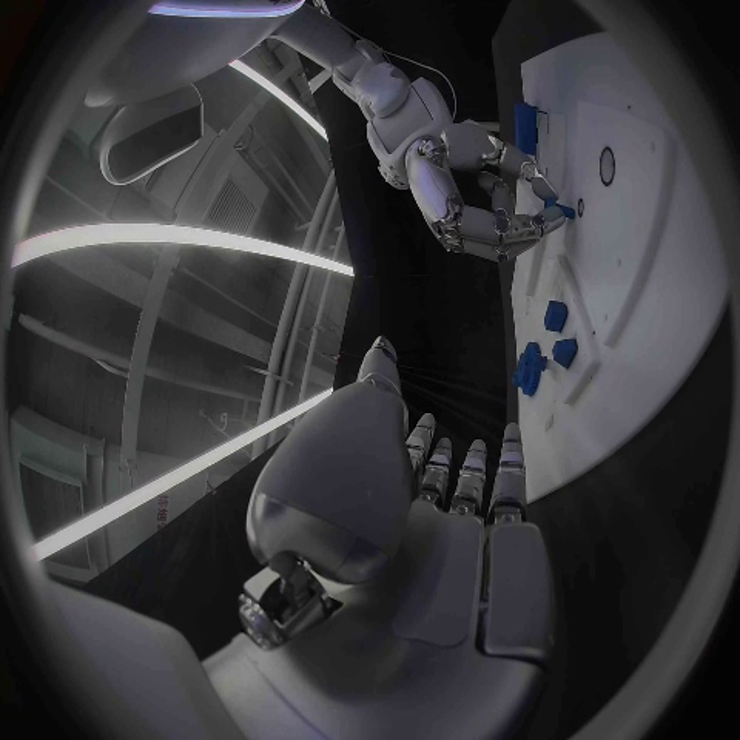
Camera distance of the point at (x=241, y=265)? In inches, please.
81.2 inches

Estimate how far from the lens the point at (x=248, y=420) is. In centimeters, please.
250.6 centimeters

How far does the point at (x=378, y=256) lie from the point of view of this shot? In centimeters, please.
163.5 centimeters

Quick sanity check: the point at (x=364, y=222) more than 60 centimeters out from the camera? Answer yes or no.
Yes

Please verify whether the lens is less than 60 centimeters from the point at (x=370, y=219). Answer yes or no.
No

